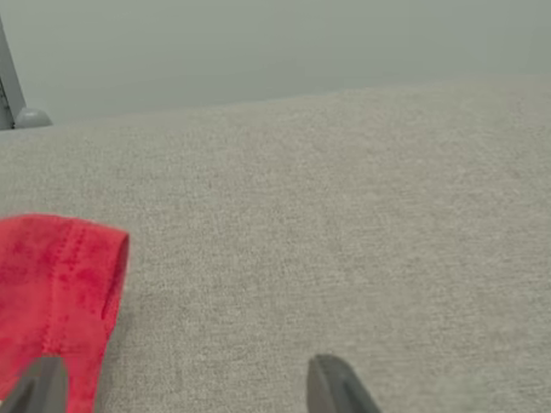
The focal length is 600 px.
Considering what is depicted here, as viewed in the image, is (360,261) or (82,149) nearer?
(360,261)

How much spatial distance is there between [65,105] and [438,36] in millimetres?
405

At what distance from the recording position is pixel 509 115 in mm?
345

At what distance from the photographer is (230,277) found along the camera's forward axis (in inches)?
8.62

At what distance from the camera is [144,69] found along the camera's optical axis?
0.663 metres

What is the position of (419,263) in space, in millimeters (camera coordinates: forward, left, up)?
(230, -52, -22)

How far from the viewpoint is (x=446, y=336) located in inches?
7.82

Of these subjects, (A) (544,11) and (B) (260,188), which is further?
(A) (544,11)

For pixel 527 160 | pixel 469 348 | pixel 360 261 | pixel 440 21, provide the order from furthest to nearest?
pixel 440 21, pixel 527 160, pixel 360 261, pixel 469 348

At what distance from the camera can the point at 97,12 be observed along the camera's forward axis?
62.1 cm

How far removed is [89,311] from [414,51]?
600 mm

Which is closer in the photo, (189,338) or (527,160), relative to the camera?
(189,338)

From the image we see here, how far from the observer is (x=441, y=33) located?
69.6cm

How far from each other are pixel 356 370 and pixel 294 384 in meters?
0.020

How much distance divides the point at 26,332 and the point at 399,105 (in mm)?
263

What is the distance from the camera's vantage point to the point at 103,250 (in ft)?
0.586

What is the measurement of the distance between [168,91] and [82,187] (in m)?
0.418

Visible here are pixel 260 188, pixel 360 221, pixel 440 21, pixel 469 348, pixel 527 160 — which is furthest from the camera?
pixel 440 21

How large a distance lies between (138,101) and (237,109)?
0.349 meters

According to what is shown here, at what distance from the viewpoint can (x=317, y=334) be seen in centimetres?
19.6

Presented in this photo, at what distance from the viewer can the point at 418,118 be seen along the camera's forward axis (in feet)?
1.136

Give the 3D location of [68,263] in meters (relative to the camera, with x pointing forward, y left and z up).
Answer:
(0.171, 0.062, -0.016)

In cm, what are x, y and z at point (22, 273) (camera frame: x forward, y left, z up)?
(16.2, 7.2, -1.8)
